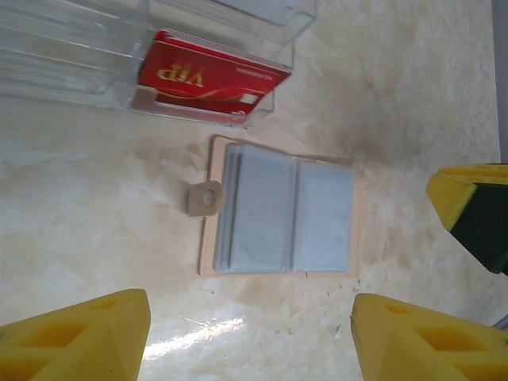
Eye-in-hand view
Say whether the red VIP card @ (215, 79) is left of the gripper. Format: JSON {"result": true}
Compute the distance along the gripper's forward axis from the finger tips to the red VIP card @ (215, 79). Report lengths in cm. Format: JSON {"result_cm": 13.6}
